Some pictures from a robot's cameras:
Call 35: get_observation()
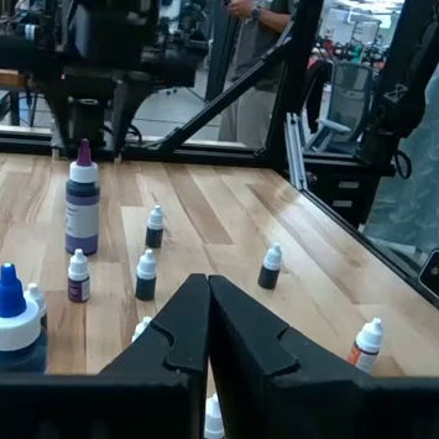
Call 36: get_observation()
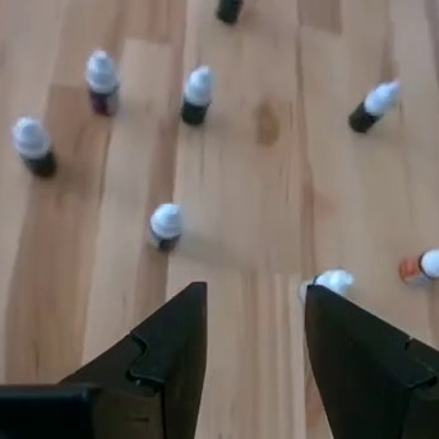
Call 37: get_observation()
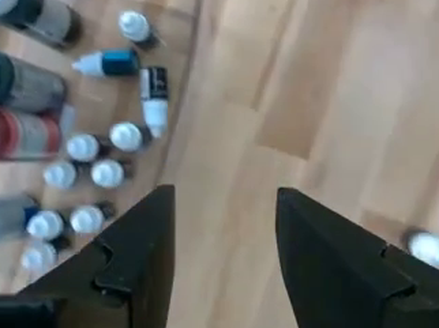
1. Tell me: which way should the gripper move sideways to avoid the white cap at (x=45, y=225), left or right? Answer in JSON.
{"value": "right"}
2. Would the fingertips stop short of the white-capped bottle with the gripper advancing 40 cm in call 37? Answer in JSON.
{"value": false}
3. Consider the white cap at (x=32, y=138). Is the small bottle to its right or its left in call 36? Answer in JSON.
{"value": "right"}
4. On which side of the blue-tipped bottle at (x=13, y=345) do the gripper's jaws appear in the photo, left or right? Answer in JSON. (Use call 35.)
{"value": "right"}
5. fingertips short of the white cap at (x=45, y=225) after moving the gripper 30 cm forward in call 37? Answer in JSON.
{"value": false}
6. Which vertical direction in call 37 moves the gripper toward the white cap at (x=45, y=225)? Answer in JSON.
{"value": "down"}
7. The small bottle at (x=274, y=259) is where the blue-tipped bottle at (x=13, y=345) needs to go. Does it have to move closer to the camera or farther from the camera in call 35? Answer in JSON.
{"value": "farther"}
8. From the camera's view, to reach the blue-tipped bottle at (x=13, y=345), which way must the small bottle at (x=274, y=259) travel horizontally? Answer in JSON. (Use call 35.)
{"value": "left"}
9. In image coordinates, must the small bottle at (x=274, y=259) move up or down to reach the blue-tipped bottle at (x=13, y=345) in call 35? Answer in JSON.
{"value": "down"}
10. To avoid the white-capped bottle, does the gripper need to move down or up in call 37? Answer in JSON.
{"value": "up"}
